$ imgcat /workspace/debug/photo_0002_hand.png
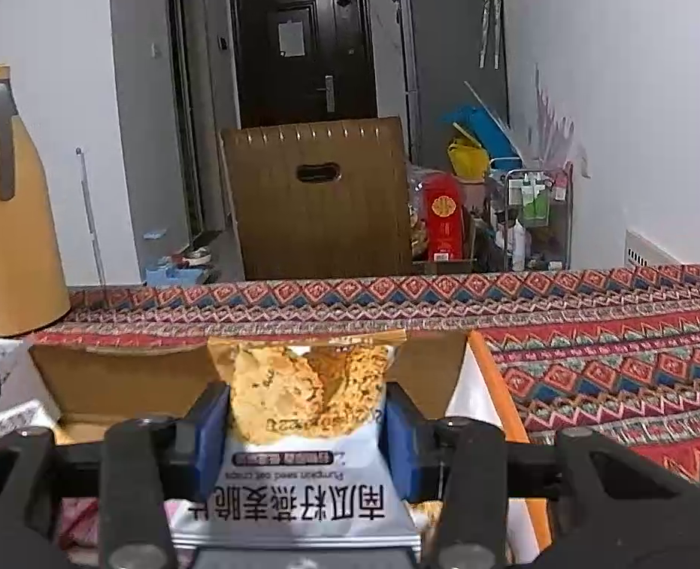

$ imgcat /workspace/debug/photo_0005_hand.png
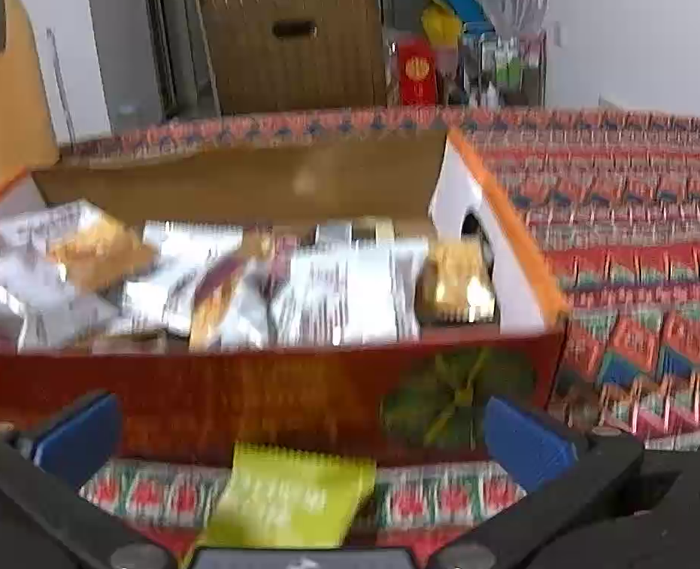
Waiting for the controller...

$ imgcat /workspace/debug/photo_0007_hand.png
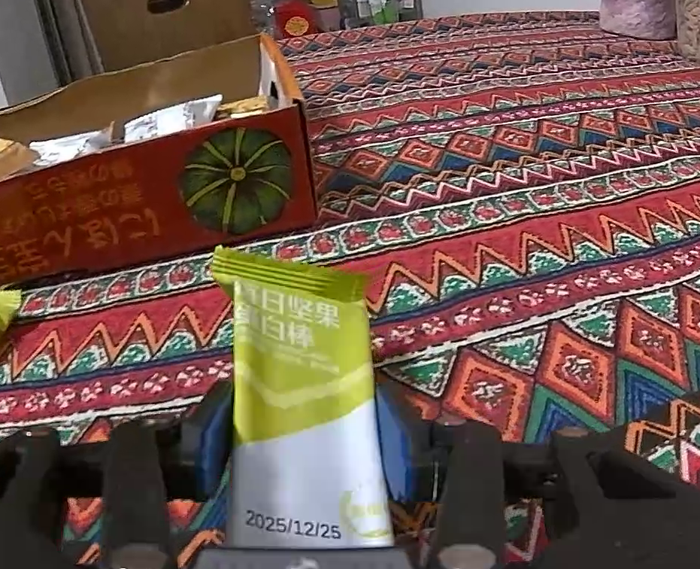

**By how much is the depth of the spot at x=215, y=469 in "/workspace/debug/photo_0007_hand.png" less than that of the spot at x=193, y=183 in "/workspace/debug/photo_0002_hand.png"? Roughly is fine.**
3.6 metres

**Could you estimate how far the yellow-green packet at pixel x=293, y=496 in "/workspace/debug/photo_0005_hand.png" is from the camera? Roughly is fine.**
0.2 metres

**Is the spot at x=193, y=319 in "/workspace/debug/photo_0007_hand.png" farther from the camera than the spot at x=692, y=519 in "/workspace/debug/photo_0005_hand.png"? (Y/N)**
Y

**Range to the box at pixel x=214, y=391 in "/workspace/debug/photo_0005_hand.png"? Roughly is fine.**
0.2 metres

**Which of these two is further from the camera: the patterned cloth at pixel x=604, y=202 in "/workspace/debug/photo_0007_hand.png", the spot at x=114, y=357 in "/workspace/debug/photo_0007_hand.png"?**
the patterned cloth at pixel x=604, y=202 in "/workspace/debug/photo_0007_hand.png"

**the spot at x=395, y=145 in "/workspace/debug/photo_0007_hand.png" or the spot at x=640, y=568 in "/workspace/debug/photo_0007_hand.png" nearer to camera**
the spot at x=640, y=568 in "/workspace/debug/photo_0007_hand.png"

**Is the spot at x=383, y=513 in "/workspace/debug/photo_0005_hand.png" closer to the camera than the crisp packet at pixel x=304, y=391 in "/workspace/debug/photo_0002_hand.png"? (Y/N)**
N

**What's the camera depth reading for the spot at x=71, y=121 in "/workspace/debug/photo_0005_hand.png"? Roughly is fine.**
2.6 metres

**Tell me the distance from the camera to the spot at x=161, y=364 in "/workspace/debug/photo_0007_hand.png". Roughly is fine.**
0.2 metres

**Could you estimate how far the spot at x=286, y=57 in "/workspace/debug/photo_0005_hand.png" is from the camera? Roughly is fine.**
1.1 metres

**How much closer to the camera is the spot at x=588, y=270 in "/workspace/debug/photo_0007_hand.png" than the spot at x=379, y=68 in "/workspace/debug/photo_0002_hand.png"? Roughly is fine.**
4.3 metres

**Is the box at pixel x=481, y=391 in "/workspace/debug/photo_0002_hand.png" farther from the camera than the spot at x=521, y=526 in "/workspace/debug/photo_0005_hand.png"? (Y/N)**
Y

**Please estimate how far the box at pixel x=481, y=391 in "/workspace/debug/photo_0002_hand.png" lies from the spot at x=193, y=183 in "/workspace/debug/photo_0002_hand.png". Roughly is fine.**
3.7 metres

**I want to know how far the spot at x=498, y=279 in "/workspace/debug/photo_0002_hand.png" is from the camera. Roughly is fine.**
0.6 metres

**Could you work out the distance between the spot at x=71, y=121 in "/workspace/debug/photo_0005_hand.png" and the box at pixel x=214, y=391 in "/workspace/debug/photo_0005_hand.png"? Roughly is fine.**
2.9 metres

